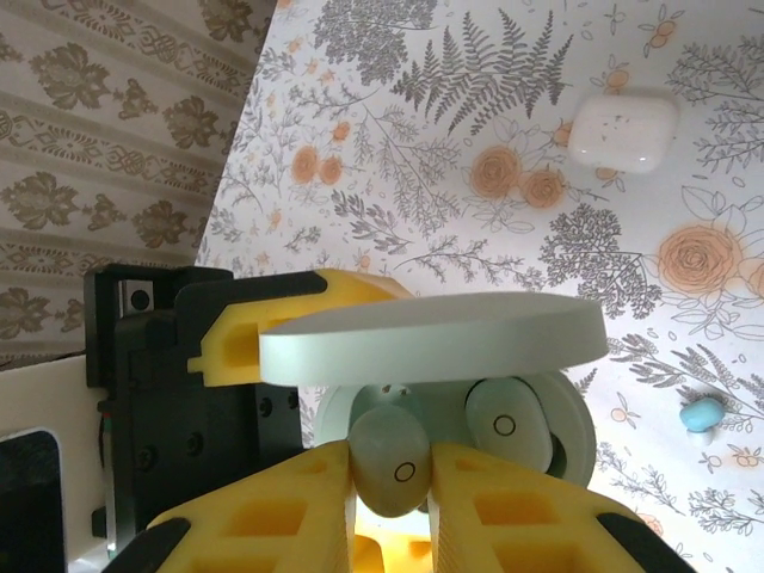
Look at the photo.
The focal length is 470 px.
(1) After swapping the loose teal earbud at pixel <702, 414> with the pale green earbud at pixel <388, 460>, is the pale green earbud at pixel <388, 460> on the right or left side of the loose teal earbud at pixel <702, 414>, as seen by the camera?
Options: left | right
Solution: right
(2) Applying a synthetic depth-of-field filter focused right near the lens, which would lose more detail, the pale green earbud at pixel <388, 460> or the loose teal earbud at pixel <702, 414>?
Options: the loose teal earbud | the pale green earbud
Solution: the loose teal earbud
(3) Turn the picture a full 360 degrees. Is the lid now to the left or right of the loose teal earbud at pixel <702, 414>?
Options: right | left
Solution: left
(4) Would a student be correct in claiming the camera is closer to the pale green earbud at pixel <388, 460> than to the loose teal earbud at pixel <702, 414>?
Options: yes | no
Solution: yes
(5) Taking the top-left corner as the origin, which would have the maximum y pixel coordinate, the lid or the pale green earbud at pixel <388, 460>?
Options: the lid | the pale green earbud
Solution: the pale green earbud
